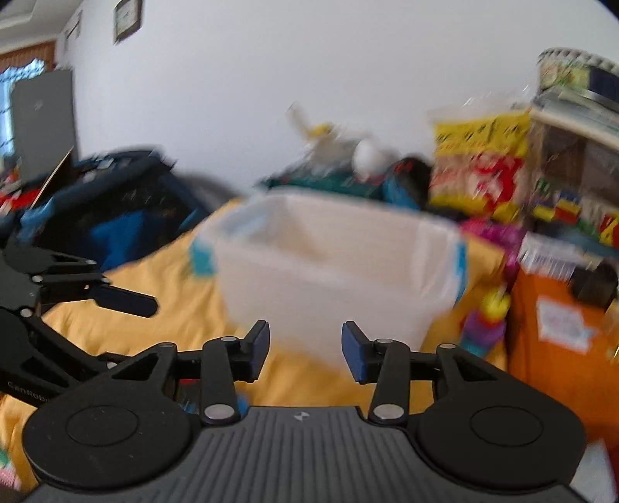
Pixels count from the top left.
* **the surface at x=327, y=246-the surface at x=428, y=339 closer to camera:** the surface at x=428, y=339
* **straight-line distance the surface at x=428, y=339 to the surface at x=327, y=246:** 18.9 cm
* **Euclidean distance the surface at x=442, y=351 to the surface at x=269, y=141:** 88.3 cm
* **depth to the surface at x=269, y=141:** 85.2 cm
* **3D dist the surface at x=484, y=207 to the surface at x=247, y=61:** 78.5 cm
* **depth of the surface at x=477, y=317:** 27.1 cm
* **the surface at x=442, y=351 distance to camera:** 8.3 cm
